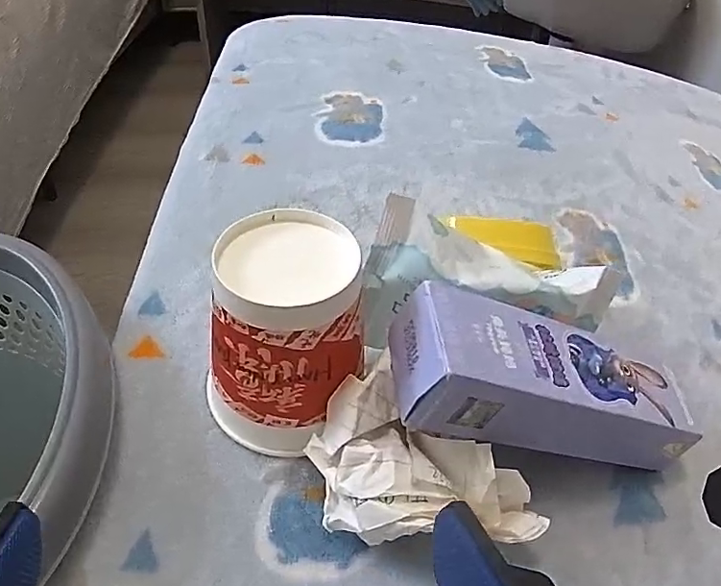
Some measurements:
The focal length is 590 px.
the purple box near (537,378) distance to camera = 8.0 inches
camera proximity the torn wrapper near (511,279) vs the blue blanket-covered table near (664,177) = the torn wrapper
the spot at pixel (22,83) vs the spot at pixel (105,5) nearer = the spot at pixel (22,83)
